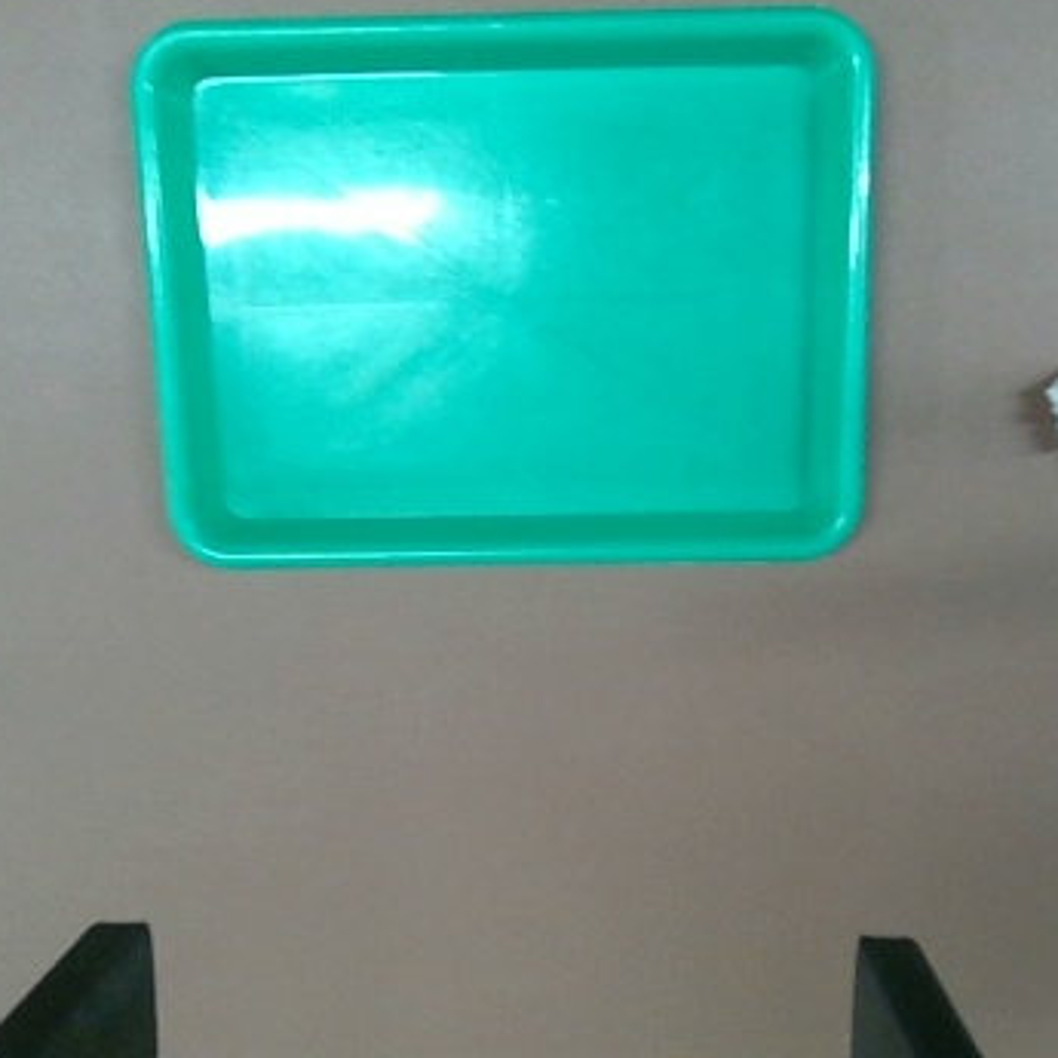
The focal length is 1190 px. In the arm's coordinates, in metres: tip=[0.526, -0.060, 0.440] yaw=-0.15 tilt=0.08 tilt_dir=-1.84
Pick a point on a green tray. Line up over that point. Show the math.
Green tray: at (510, 538)
Going straight down, the gripper lands at: (567, 539)
Offset right in the image ≈ -0.028 m
Offset up in the image ≈ 0.000 m
Image right, in the arm's axes = (cos(yaw), sin(yaw)) = (cos(-0.15), sin(-0.15)) = (0.989, -0.149)
Image up, in the arm's axes = (-sin(yaw), cos(yaw)) = (0.149, 0.989)
Move = offset right × image right + offset up × image up = -0.028 × (0.989, -0.149) + 0.000 × (0.149, 0.989) = (-0.028, 0.004) m
Target = tip + move = (0.526, -0.060) + (-0.028, 0.004) = (0.498, -0.056) m
Distance to move = √((-0.028)² + 0.004²) = 0.028 m
Lined up already (within 0.02 m)? 0.028 ≥ 0.02, so no
